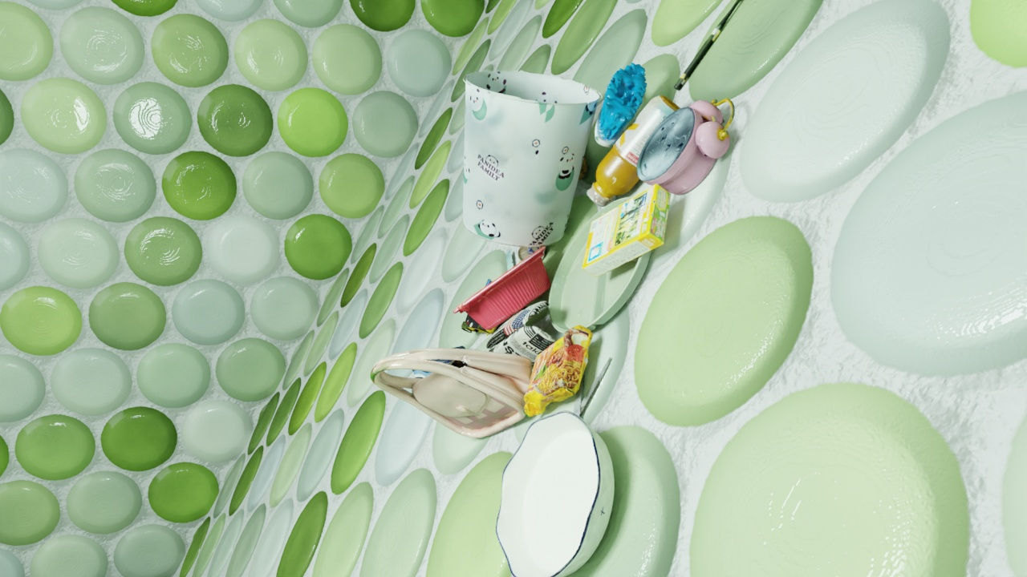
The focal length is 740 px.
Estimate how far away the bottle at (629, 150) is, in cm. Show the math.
Edges: (671, 100), (595, 204)
Actual size ≈ 19.8 cm
Apparent size = √((671 - 595)² + (204 - 100)²) = 129 px
Depth = focal length × actual size / apparent size = 740 × 19.8 / 129 = 113.6 cm
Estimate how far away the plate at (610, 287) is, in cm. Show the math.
Edges: (627, 198), (552, 318)
Actual size ≈ 21.3 cm
Apparent size = √((627 - 552)² + (318 - 198)²) = 142 px
Depth = focal length × actual size / apparent size = 740 × 21.3 / 142 = 111.0 cm
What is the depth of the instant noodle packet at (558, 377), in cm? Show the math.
Edges: (588, 329), (527, 416)
Actual size ≈ 15.1 cm
Apparent size = √((588 - 527)² + (416 - 329)²) = 106 px
Depth = focal length × actual size / apparent size = 740 × 15.1 / 106 = 105.4 cm
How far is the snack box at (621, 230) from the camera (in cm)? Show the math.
Edges: (583, 254), (668, 209)
Actual size ≈ 13.4 cm
Apparent size = √((668 - 583)² + (254 - 209)²) = 96 px
Depth = focal length × actual size / apparent size = 740 × 13.4 / 96 = 103.3 cm
